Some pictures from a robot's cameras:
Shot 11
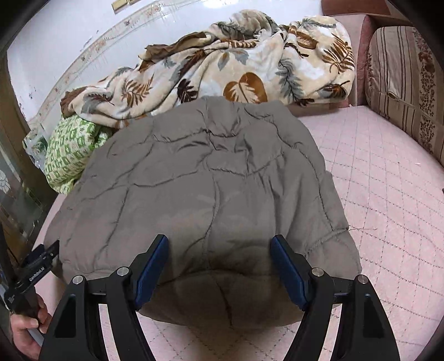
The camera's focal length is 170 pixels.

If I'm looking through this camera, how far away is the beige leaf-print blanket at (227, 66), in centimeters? 35.2 cm
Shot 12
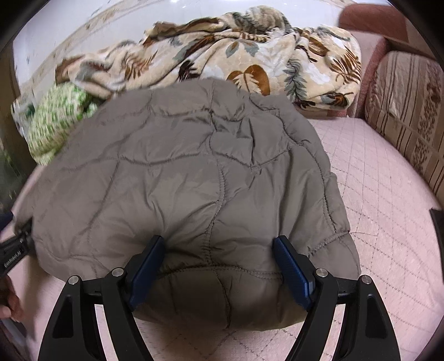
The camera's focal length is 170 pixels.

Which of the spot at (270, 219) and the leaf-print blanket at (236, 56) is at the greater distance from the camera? the leaf-print blanket at (236, 56)
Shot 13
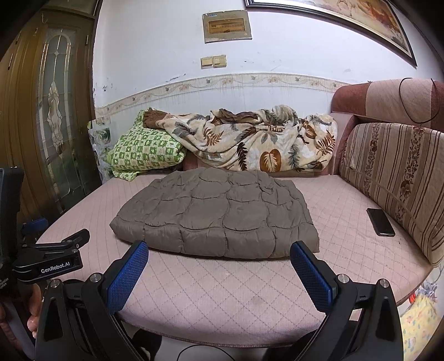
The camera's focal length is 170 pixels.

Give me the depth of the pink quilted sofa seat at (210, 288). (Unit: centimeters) 29.5 cm
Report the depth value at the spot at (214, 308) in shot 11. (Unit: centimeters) 9.7 cm
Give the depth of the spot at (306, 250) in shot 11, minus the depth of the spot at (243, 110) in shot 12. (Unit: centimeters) -10.4 cm
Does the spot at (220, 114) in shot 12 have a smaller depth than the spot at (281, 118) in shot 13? yes
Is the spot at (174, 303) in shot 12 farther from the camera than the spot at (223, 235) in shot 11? no
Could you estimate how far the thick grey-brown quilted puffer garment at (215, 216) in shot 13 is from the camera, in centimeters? 37.5 cm
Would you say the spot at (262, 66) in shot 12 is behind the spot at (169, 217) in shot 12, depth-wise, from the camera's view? yes
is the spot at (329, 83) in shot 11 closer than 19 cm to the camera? no
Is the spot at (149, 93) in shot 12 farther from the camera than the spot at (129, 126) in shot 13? no
